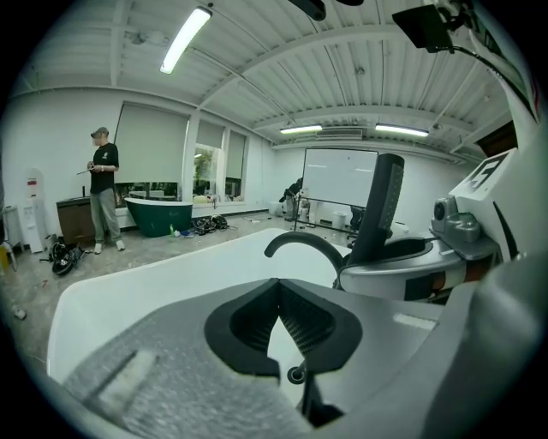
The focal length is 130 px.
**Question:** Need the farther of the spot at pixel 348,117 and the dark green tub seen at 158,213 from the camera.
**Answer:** spot at pixel 348,117

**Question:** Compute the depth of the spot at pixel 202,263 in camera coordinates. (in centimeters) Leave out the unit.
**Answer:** 63

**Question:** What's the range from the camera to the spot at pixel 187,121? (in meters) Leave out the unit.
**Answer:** 2.14

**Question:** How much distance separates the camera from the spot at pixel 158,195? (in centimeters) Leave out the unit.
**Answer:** 219

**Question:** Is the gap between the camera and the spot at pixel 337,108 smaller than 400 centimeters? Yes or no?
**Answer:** Yes

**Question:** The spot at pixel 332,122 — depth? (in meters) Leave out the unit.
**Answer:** 2.64

